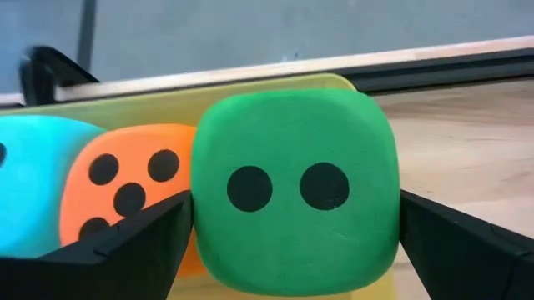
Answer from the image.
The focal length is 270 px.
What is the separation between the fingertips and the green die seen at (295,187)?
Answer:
roughly 1.6 centimetres
